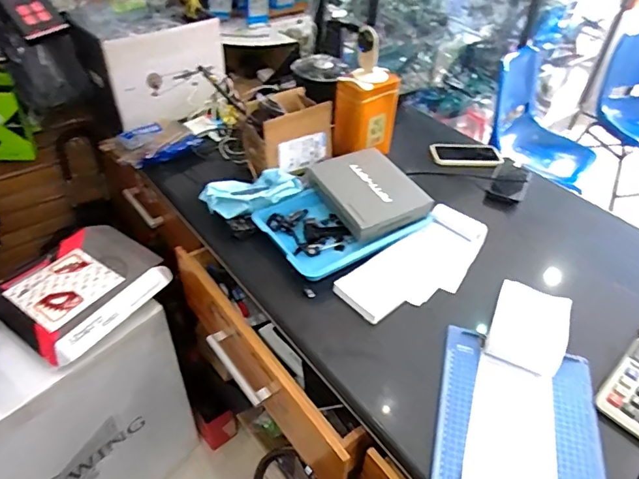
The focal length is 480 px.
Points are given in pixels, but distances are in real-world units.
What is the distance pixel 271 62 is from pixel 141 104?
52.4cm

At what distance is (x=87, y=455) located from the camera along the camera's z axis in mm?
1143

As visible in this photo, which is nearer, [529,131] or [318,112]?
[318,112]

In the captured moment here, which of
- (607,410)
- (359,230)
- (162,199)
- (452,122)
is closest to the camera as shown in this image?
(607,410)

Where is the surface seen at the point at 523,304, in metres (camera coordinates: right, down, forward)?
(0.360, 0.115, 0.835)

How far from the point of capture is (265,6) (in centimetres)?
154.0

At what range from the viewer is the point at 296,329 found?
2.848 feet

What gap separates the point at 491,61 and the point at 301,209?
80.96 inches

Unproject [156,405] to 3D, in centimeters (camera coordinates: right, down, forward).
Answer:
(-43.5, 44.5, 128.2)

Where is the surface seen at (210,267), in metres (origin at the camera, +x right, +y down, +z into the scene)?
(-0.239, 0.061, 1.050)

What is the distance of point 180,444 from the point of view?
57.27 inches

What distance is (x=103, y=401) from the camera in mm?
1090

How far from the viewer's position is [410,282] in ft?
2.93

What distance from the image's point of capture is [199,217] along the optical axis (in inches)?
48.53

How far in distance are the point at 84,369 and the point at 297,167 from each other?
24.65 inches

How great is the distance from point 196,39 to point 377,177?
0.63m

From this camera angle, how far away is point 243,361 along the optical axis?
3.082 ft

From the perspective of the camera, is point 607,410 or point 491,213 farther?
point 491,213

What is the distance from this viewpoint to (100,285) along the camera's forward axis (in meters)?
1.03

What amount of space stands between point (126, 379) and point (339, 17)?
1112mm

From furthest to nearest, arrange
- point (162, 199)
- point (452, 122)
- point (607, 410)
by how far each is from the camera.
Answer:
point (452, 122) → point (162, 199) → point (607, 410)

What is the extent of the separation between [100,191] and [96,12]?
54.9 cm

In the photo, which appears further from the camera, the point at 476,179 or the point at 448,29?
the point at 448,29
